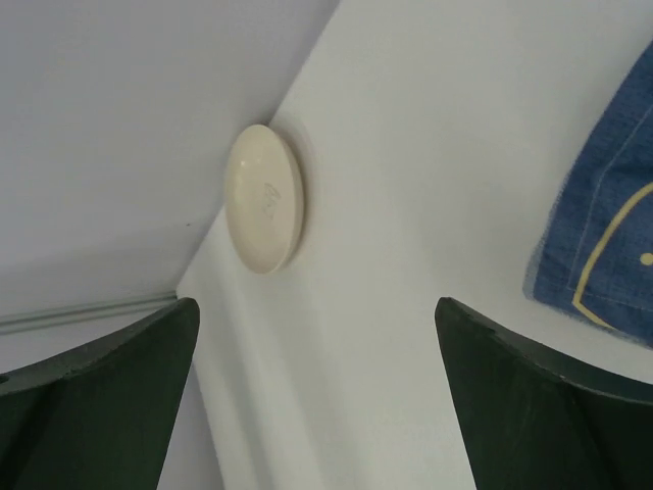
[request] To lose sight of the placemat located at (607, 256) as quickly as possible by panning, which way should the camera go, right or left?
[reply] left
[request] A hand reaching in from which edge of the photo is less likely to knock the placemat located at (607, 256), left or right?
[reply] left
